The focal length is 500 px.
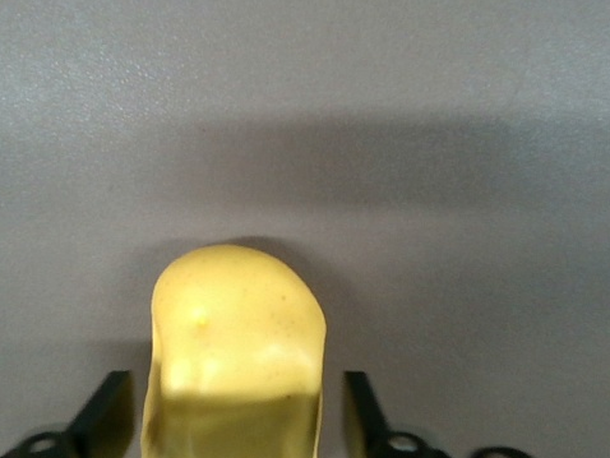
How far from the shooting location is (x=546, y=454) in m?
0.19

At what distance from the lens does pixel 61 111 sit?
0.508 feet

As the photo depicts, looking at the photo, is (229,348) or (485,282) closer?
(229,348)

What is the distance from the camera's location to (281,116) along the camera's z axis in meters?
0.16

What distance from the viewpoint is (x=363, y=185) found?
0.17 meters

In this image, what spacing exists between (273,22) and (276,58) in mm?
11

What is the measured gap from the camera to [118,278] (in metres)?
0.17

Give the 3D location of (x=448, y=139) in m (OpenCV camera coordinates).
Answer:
(0.047, -0.029, 0.165)

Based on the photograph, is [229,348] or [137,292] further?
[137,292]

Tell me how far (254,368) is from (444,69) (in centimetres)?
11.0

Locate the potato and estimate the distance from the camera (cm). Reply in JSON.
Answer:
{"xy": [236, 313], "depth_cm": 13.4}

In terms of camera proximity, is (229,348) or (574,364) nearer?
(229,348)

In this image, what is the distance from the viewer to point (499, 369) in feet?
0.59

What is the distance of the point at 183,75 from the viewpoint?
0.511 ft

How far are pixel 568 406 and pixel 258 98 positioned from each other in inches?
6.12

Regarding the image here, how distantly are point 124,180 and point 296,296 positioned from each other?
0.07m

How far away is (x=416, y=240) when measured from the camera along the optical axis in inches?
6.72

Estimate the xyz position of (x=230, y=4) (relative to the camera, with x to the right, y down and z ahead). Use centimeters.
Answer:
(-2.4, -7.0, 15.3)
